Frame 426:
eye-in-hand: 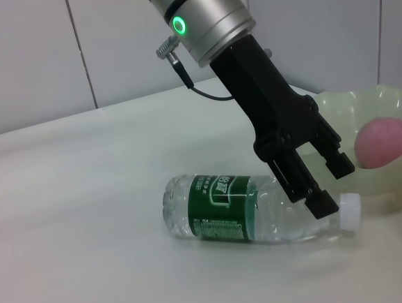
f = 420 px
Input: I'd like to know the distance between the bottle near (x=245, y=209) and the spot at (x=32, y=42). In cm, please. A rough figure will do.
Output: 59 cm
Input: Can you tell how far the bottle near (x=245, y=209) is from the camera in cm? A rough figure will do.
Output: 37 cm
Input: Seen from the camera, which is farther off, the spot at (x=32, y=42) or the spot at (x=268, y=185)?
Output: The spot at (x=32, y=42)
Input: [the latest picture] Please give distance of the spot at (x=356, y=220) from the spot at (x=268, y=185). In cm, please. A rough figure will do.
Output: 8 cm
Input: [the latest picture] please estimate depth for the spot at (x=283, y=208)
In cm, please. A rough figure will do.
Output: 37 cm
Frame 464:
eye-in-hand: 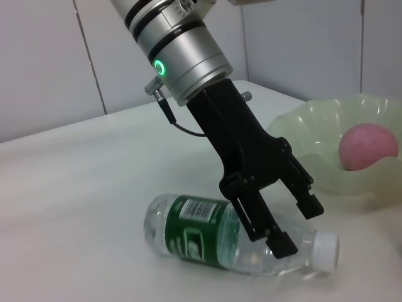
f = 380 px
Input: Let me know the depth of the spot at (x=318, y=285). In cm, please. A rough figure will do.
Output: 33 cm
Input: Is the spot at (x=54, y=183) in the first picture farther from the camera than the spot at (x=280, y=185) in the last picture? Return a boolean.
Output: True
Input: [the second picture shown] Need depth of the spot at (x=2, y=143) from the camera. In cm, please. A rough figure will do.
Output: 77 cm
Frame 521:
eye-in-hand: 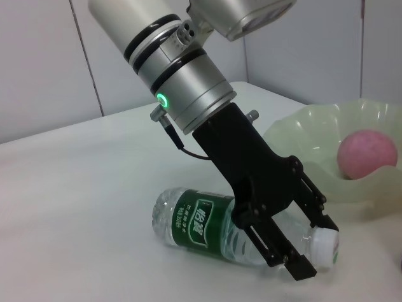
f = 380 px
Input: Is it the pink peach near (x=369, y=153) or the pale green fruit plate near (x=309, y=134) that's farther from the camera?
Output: The pale green fruit plate
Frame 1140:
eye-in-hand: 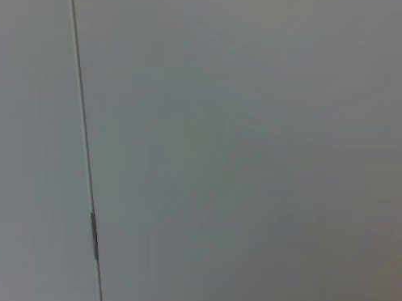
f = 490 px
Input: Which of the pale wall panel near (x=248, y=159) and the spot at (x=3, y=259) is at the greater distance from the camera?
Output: The spot at (x=3, y=259)
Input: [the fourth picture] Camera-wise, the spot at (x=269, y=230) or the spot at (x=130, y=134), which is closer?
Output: The spot at (x=269, y=230)
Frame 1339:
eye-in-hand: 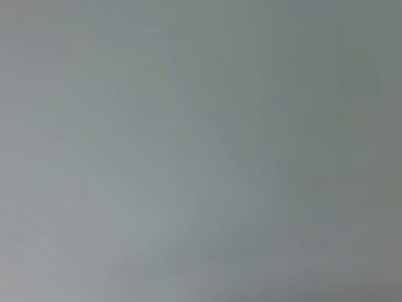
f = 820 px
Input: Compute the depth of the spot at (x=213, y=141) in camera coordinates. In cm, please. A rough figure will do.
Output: 21 cm
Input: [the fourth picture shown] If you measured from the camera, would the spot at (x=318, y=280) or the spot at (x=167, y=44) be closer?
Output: The spot at (x=318, y=280)
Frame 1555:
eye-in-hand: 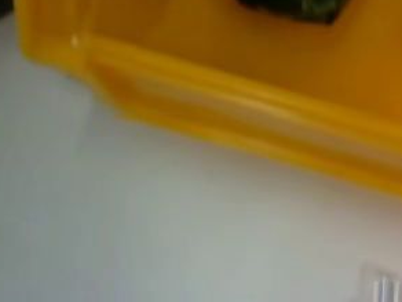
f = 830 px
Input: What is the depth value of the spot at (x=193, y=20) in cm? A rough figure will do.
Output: 24 cm
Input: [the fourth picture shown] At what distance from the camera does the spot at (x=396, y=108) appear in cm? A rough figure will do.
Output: 29 cm
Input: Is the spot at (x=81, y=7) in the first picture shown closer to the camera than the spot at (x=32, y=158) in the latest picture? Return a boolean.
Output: False
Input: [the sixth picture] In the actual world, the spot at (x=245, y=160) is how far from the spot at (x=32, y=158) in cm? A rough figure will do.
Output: 6 cm
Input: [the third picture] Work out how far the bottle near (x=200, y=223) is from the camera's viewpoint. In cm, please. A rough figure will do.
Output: 37 cm
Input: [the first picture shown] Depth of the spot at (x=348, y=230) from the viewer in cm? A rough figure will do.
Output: 40 cm
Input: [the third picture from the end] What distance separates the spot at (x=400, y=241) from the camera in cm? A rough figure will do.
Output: 30 cm
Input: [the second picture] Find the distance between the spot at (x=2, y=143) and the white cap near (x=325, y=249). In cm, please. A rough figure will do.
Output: 68 cm
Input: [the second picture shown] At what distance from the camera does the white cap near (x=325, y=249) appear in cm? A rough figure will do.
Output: 32 cm
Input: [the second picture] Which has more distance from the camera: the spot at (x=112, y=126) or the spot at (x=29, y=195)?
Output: The spot at (x=112, y=126)
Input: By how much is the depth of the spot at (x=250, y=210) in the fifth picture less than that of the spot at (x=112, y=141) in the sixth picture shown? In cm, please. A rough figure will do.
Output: 3 cm
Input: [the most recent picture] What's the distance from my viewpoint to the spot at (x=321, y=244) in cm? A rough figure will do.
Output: 23 cm
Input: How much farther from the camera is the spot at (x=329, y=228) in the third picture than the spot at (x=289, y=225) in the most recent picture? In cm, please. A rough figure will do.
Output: 10 cm
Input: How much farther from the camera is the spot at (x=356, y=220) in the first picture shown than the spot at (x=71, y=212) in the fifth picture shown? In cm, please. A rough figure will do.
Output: 16 cm
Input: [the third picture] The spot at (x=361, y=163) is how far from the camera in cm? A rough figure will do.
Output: 44 cm
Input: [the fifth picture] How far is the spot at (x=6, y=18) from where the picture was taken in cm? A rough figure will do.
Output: 21 cm
